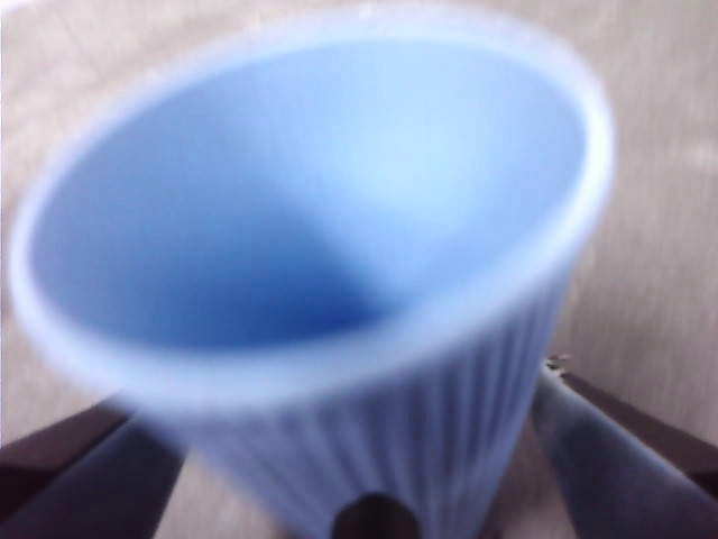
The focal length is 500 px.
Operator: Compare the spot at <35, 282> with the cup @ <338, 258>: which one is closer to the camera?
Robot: The spot at <35, 282>.
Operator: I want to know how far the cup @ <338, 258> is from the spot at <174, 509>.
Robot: 9.2 centimetres.
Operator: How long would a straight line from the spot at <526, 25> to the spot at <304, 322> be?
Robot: 31.2 centimetres.
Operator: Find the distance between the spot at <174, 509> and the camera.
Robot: 15.3 centimetres.
